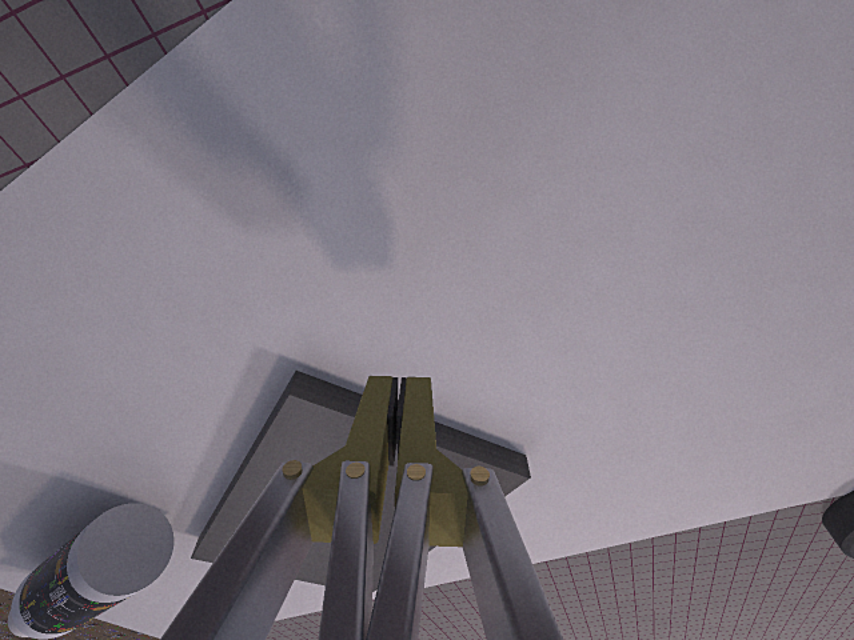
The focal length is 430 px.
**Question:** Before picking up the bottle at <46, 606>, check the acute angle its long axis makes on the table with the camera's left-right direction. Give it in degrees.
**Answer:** Roughly 43 deg.

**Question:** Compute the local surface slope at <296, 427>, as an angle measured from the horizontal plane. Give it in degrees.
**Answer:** Roughly 0 deg.

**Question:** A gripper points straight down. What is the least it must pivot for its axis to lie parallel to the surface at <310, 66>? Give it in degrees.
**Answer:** Roughly 90 deg.

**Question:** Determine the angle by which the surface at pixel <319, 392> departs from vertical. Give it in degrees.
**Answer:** Roughly 0 deg.

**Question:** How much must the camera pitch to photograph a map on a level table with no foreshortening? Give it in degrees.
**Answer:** Roughly 39 deg.

